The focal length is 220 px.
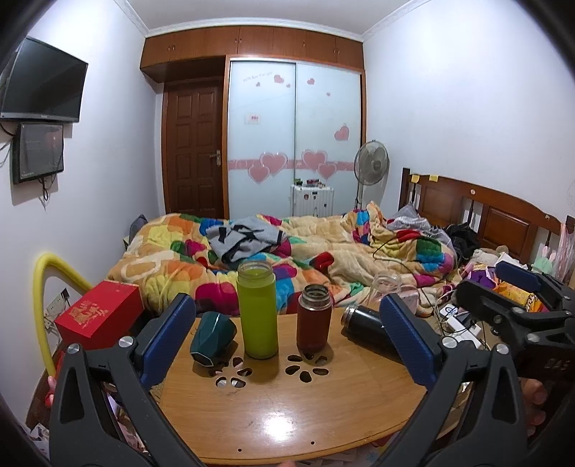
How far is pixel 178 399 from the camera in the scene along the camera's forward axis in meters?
0.245

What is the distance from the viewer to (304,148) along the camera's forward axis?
224.4cm

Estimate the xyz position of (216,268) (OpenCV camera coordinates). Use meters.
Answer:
(-0.305, 0.155, 0.895)

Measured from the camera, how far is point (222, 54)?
1.678 meters

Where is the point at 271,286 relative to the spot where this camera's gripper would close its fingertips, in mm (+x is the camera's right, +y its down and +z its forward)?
(-25, 47, 196)

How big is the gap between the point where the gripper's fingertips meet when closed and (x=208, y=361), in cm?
29.1

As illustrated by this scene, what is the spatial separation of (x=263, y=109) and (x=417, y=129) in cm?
150.9

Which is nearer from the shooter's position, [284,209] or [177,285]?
[177,285]

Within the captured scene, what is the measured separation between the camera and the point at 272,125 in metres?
2.114

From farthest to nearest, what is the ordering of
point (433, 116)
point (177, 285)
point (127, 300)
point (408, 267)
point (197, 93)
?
point (197, 93) → point (433, 116) → point (408, 267) → point (177, 285) → point (127, 300)

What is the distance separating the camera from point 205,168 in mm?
2669

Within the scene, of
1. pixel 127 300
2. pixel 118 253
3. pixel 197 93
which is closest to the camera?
pixel 127 300

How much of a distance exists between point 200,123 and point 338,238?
2402 mm

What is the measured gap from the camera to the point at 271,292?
0.331 metres

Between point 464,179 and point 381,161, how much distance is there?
2.949 ft

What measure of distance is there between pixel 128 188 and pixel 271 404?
229.9 centimetres

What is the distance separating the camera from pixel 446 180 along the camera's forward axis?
1.212 m

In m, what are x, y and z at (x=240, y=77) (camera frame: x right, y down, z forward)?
(-0.499, -1.620, 1.869)

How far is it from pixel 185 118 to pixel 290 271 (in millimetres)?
2682

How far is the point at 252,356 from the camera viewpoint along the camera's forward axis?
357mm

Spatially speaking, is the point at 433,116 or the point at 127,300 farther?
the point at 433,116

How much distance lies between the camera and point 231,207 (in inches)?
91.52

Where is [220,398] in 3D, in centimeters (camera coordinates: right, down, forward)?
(-10.7, 26.4, 26.3)

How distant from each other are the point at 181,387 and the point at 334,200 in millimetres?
2402

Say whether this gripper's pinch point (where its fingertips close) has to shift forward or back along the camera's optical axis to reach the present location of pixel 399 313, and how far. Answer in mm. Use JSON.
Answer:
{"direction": "back", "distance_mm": 35}

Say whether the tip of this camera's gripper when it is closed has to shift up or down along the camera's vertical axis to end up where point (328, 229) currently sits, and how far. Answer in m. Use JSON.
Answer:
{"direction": "up", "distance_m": 0.052}

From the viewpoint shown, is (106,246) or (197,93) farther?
(197,93)
